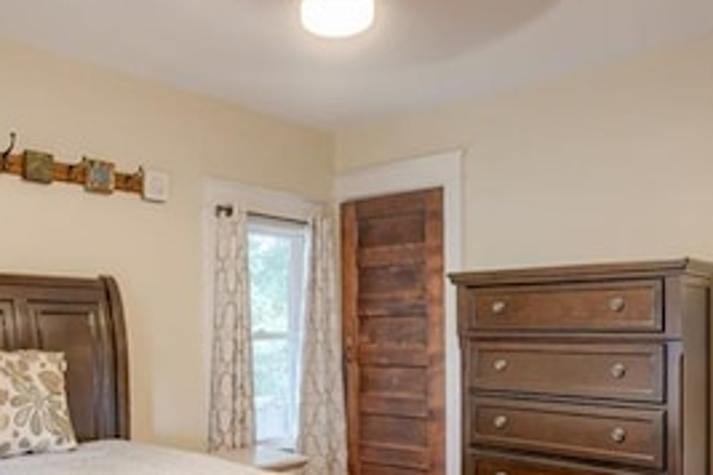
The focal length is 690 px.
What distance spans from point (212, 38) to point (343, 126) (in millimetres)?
1433

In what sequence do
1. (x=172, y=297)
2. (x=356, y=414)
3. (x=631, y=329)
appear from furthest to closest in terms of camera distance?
(x=356, y=414) → (x=172, y=297) → (x=631, y=329)

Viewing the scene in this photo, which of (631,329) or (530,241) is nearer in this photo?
(631,329)

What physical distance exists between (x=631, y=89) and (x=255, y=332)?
7.13ft

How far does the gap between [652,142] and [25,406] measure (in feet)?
9.12

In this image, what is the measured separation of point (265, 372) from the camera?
3889mm

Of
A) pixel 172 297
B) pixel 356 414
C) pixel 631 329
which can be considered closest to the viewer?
pixel 631 329

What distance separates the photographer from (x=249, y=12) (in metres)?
2.73

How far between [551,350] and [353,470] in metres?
1.67

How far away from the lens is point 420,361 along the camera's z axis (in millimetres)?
3814

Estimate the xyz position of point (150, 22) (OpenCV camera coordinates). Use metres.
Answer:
(-0.82, -0.82, 2.79)

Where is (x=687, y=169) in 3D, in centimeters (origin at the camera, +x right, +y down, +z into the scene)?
(135, -25, 314)

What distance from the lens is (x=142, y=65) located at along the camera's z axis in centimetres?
322

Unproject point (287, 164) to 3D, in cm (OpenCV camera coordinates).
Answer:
(-42, -39, 403)

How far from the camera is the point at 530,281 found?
9.58 feet

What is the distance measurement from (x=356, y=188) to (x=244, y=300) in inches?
41.0

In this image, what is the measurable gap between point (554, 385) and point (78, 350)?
195 centimetres

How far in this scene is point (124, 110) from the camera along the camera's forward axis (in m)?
3.27

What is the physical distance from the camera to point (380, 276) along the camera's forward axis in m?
4.04

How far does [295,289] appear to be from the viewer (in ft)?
13.3

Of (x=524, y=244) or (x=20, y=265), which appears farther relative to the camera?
(x=524, y=244)

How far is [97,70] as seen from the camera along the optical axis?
10.4ft

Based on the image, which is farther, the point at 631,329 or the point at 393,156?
the point at 393,156
